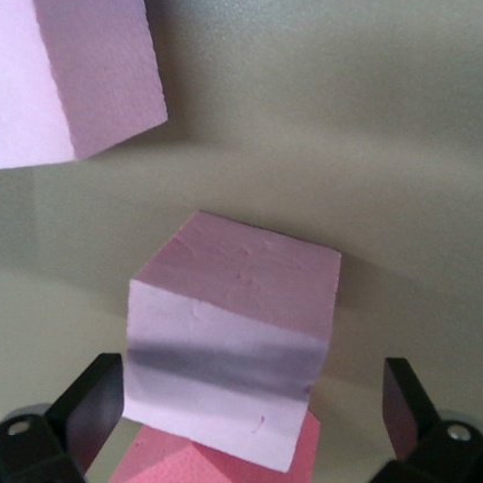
Prompt: Compared with the pink block at (159, 457), does the small matte pink foam cube at (230, 306) have more room between it and the photo's bottom edge?
[a] no
[b] yes
Response: b

Prompt: If y coordinates were measured upward from the bottom edge of the photo, which of the small matte pink foam cube at (230, 306) or the pink block at (159, 457) would have the smaller y?
[a] the pink block
[b] the small matte pink foam cube
Response: a

